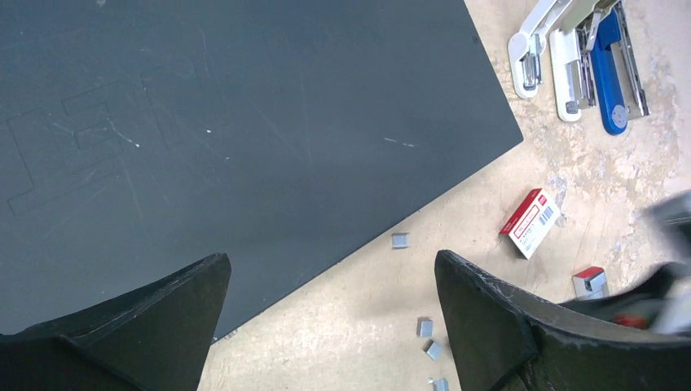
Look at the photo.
Approach-axis distance from fingertips to the red-and-white box at pixel 531,221, please.
14.2 cm

is the tiny scrap at pixel 399,238 on the gripper's right side
yes

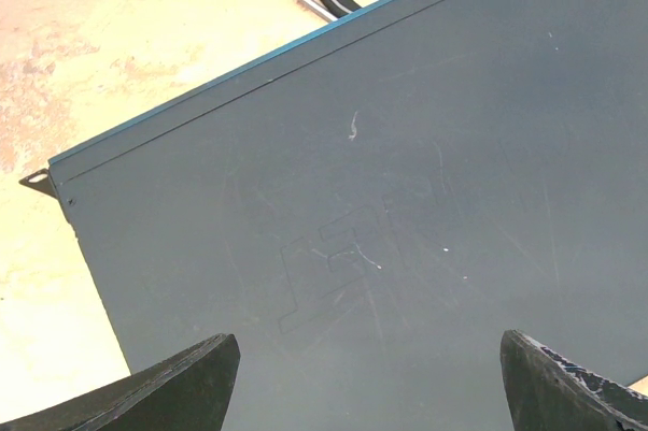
Approach-axis distance from fingertips to the dark board at pixel 539,167, please.
15.5 cm

is the dark board at pixel 539,167 on the gripper's right side
yes

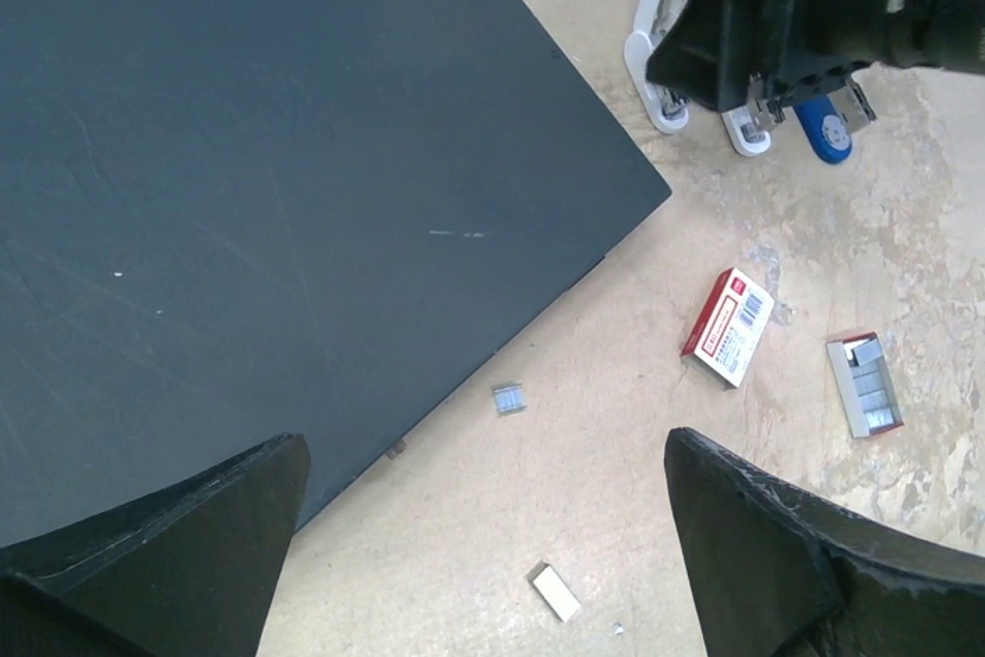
Approach-axis distance from fingertips to the red-and-white box at pixel 733,320, please.
17.7 cm

is the red-and-white box at pixel 733,320 on the gripper's right side
yes

